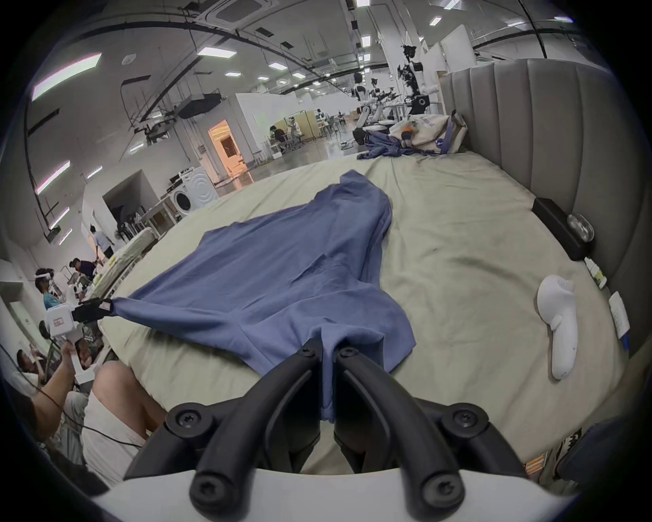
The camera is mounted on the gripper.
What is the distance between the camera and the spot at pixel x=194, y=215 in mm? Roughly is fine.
1108
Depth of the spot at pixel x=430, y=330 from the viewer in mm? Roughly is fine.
185
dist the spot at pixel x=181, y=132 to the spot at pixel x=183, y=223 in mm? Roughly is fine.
7487
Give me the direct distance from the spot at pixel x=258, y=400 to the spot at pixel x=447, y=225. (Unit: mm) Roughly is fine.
356
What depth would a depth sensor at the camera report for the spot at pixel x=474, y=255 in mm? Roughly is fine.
232
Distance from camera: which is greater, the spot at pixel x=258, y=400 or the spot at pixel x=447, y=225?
spot at pixel x=447, y=225
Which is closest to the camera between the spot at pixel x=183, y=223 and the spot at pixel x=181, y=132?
spot at pixel x=183, y=223
